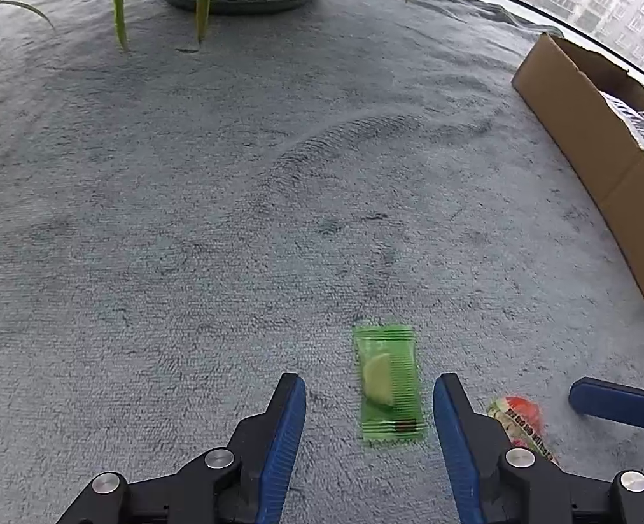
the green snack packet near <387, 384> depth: 14.0 cm
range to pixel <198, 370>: 13.3 cm
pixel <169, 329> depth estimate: 13.8 cm
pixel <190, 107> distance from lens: 20.2 cm
